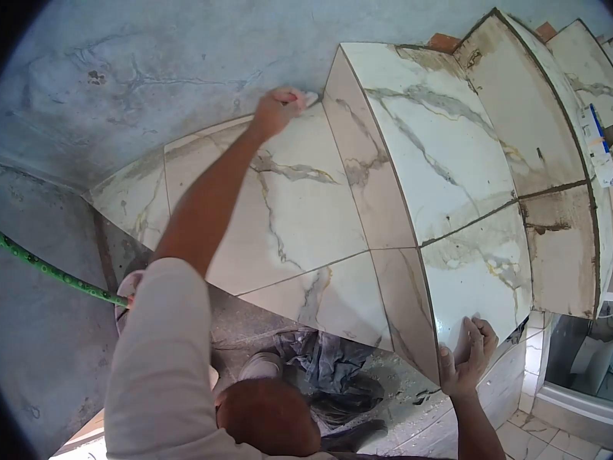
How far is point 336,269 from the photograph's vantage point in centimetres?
48.0

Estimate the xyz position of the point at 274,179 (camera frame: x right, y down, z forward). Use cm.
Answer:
(-6.8, -10.5, 48.4)

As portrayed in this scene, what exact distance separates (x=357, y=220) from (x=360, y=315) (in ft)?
0.682

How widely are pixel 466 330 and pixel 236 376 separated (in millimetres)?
579

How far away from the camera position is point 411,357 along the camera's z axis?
39.1 cm

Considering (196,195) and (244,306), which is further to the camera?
(244,306)

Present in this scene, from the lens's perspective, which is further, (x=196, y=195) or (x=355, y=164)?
(x=355, y=164)

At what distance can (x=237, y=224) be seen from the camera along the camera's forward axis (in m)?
0.464

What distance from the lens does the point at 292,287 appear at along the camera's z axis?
18.37 inches

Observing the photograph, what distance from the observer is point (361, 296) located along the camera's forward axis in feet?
1.582

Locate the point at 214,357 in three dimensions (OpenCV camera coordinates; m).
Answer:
(-0.260, 0.348, 0.547)

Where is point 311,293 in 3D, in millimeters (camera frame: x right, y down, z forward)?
(9, 130, 470)

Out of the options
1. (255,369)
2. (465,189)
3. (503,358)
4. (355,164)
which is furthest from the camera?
(503,358)

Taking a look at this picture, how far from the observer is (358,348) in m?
0.557

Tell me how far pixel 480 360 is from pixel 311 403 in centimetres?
48.6

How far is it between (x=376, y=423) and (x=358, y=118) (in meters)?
0.859

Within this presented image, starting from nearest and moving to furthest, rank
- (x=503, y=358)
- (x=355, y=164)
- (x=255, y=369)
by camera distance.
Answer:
(x=355, y=164) → (x=255, y=369) → (x=503, y=358)

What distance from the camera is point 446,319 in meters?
0.292

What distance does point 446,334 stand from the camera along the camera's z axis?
11.46 inches

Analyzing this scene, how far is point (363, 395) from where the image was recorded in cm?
51.0

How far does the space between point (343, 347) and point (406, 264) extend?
1.093 ft

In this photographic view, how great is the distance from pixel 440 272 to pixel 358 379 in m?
0.452

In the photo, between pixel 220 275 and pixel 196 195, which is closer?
pixel 196 195
